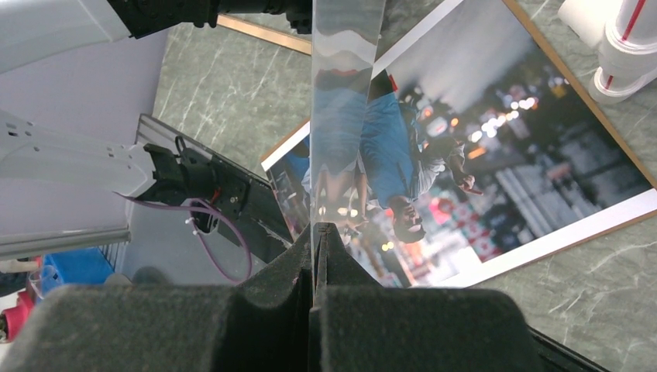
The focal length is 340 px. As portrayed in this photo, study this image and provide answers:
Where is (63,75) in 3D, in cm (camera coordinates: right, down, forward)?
(-52.0, -20.9, 63.8)

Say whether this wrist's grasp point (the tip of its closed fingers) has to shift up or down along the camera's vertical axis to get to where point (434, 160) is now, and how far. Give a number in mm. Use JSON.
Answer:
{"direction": "up", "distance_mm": 48}

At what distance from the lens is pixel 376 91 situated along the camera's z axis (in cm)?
44.5

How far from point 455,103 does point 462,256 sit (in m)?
0.18

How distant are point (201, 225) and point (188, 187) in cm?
10.7

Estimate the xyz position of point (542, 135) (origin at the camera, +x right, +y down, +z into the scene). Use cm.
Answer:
(21.3, -5.0, 34.1)

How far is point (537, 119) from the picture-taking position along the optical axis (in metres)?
0.34

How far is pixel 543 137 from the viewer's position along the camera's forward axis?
1.118 ft

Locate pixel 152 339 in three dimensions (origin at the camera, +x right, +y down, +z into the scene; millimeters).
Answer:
(-16, 14, 30)

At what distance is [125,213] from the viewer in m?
0.83

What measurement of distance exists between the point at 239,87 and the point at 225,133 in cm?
8.8

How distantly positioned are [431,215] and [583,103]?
188 millimetres

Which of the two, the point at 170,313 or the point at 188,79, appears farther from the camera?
the point at 188,79

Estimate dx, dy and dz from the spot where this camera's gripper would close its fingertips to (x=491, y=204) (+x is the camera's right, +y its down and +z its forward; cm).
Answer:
(17.9, 0.3, 22.0)

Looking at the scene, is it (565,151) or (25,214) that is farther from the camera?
(25,214)

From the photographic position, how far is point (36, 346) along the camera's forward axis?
0.03 metres

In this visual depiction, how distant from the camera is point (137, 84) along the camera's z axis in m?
0.75

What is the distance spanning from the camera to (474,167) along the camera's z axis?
37.8 cm

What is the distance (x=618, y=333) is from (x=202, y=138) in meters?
0.67

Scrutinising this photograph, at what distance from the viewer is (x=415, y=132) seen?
1.361 ft

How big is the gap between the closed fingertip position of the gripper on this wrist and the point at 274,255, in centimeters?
42.1

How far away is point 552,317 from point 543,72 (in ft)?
0.83

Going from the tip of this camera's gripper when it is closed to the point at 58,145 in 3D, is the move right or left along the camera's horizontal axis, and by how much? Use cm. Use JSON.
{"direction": "left", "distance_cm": 30.9}

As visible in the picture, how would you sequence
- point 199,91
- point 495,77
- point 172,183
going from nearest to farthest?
point 495,77
point 172,183
point 199,91

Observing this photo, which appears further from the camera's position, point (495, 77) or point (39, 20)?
point (495, 77)

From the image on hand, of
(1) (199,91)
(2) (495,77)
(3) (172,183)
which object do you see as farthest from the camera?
(1) (199,91)

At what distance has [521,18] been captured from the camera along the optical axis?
35.0 centimetres
